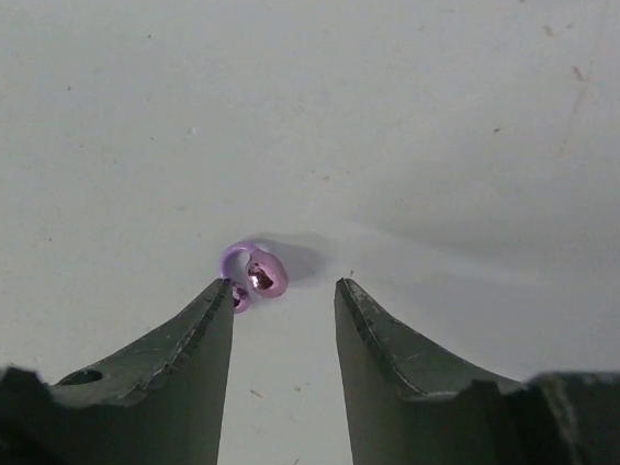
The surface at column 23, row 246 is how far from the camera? Around 0.181 metres
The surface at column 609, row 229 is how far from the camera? Around 0.190 metres
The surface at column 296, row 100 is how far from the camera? Around 0.176 metres
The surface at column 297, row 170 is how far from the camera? Around 0.180 metres
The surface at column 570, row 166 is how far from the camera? Around 0.185 metres
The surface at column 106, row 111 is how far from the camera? Around 0.173 metres
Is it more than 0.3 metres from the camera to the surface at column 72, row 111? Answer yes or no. No
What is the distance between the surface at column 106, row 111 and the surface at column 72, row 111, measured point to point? Around 0.013 metres
